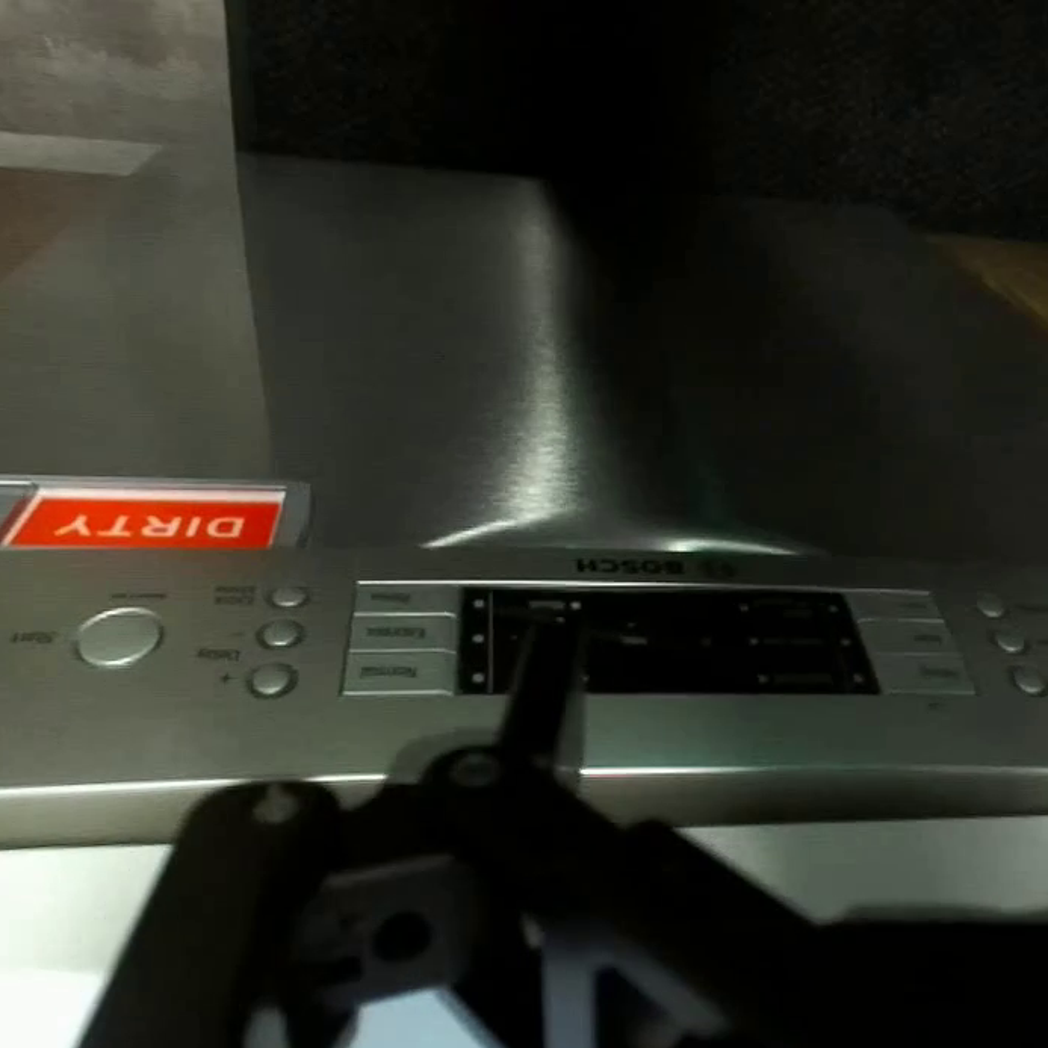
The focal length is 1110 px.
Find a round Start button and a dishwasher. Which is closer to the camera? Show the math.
Round Start button: pixel (120, 635), depth ≈ 29.6 cm
Dishwasher: pixel (406, 348), depth ≈ 52.3 cm
Depths: 29.6 < 52.3
Closer to the camera: round Start button
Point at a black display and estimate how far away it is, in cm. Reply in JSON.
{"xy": [693, 643], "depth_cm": 32.1}
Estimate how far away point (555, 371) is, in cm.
52.5
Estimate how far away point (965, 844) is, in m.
0.287
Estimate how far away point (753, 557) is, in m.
0.360
